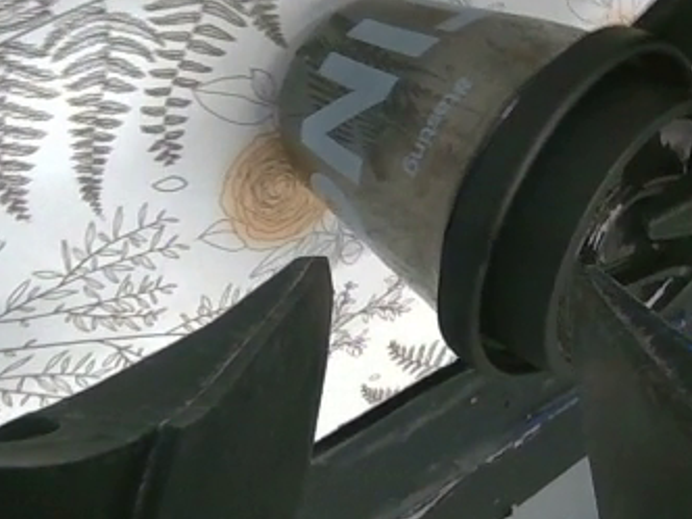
The range from the camera to the point at (32,344) is twenty-four centimetres.
The Euclidean distance from the point at (215,294) to the point at (622,161) measures fifteen centimetres.
The point at (472,199) and the point at (526,294) sit about two centimetres from each other.
The point at (622,161) sits fifteen centimetres from the camera.
The point at (184,199) sits twenty-four centimetres from the camera.
The depth of the point at (215,294) exceeds that of the point at (472,199) by ten centimetres.
From where the picture was taken, the point at (526,294) is about sixteen centimetres away.
Along the camera's viewing axis, the point at (326,196) is twenty-two centimetres out.
